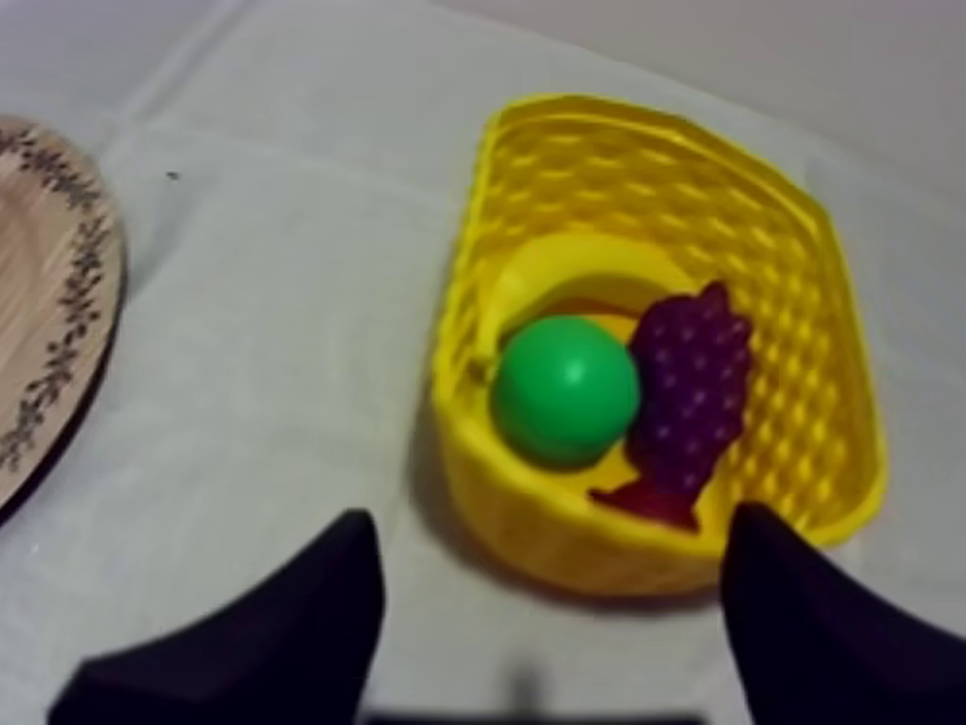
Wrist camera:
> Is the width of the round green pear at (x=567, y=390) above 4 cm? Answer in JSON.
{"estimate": true}
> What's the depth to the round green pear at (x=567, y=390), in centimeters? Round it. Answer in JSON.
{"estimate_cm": 29}
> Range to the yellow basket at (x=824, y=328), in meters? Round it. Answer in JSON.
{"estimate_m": 0.34}
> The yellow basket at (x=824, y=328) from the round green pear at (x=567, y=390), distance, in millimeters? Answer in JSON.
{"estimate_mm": 134}
